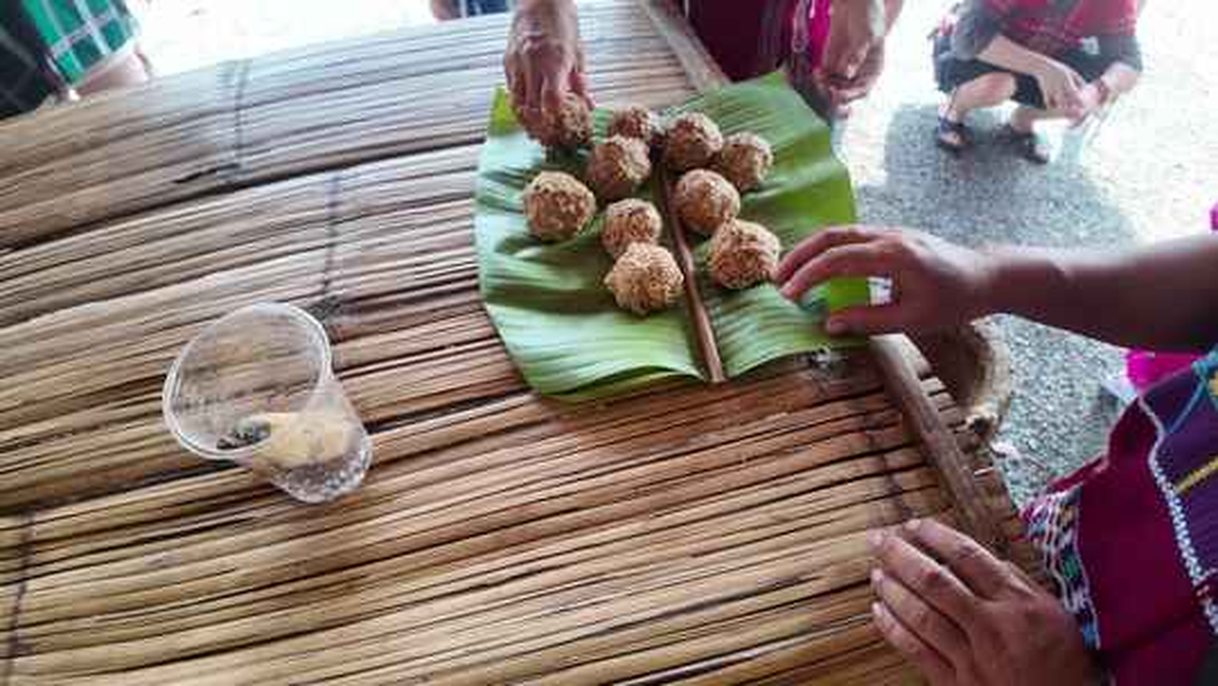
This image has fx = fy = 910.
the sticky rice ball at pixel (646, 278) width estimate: 6.5 centimeters.
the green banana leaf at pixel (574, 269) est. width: 32.3 centimeters.
